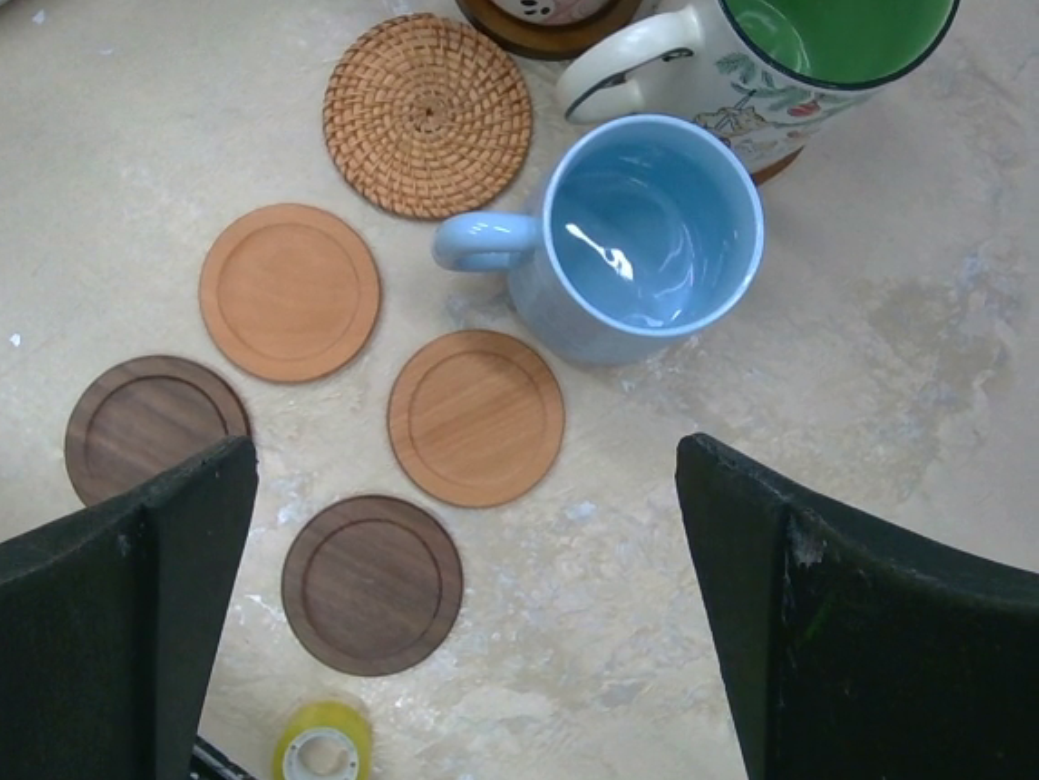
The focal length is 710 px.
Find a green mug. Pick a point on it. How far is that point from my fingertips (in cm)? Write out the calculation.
Where the fingertips would meet: pixel (465, 448), depth ≈ 15.0 cm
Green mug: pixel (787, 22), depth ≈ 35.9 cm
Ahead = object depth - fingertip depth = 35.9 - 15.0 = 20.9 cm
Right of the fingertips ≈ 16.3 cm
Down from the fingertips ≈ -19.4 cm
Straight-line distance = √(ahead² + right² + down²) = √(20.9² + 16.3² + (-19.4)²) = 32.8 cm
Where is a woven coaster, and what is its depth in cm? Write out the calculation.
Position in the image: (428, 104)
Edges: (334, 71), (521, 164)
Size in pixels = √((521 - 334)² + (164 - 71)²) = 209 px
Physical size ≈ 10.7 cm
Depth = focal length × physical size / size in pixels = 710 × 10.7 / 209 = 36.3 cm
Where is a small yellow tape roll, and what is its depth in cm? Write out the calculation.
Position in the image: (327, 730)
Edges: (276, 749), (370, 749)
Size in pixels = 370 - 276 = 94 px
Physical size ≈ 4.5 cm
Depth = focal length × physical size / size in pixels = 710 × 4.5 / 94 = 34.0 cm
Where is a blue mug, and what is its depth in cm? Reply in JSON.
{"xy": [637, 245], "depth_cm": 36.6}
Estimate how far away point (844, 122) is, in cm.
39.0
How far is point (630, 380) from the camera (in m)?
0.375
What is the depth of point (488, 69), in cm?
37.0
